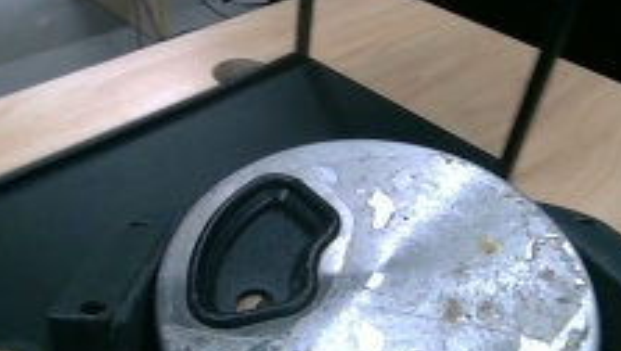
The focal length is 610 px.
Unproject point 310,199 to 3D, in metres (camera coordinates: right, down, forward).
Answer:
(0.000, 0.004, 0.089)

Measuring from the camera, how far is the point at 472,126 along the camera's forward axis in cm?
54.7

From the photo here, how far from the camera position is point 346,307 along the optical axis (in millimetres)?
76

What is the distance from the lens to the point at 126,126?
0.465 metres

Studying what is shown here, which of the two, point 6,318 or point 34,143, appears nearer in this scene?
point 6,318

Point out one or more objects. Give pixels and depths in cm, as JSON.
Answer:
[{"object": "scuffed silver lid", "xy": [380, 296], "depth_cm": 7.7}]

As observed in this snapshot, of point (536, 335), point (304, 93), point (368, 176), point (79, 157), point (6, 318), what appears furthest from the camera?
point (304, 93)

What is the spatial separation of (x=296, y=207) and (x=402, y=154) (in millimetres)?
20

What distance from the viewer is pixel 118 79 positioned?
0.545 m

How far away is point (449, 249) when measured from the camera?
83mm

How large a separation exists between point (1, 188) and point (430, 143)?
0.322m

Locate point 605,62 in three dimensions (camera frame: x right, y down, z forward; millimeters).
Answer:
(428, -163, 899)

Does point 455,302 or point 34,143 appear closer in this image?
point 455,302

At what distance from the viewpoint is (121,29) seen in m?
1.996

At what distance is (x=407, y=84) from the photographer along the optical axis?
0.598 metres

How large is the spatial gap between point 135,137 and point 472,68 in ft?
1.178

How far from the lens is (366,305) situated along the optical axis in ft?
0.251
